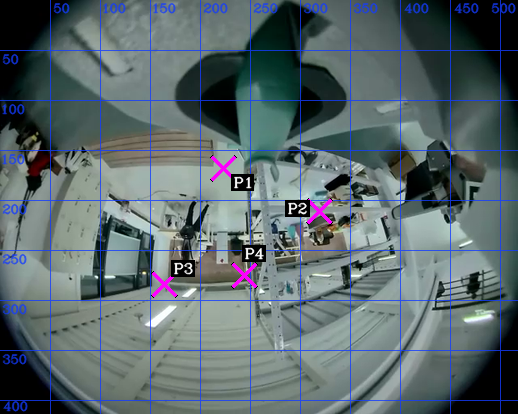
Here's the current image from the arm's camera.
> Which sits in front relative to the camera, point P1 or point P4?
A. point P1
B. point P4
A
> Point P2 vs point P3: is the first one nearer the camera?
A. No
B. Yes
B
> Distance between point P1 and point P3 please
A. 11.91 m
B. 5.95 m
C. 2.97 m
B
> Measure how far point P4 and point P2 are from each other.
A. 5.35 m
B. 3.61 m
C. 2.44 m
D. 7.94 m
A
